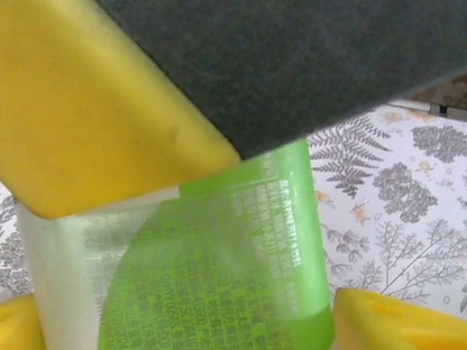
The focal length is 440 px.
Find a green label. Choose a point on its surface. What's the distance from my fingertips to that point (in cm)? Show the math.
Where the fingertips would meet: pixel (191, 313), depth: about 9.4 cm
Green label: pixel (218, 298), depth: about 6.6 cm
Ahead = object depth - fingertip depth = 6.6 - 9.4 = -2.8 cm
Right of the fingertips: about 0.3 cm
Down from the fingertips: about -1.2 cm
Distance = sqrt(ahead^2 + right^2 + down^2) = sqrt((-2.8)^2 + 0.3^2 + (-1.2)^2) = 3.1 cm
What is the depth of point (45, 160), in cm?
6.2
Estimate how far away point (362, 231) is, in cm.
40.2
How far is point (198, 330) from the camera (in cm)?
6.7
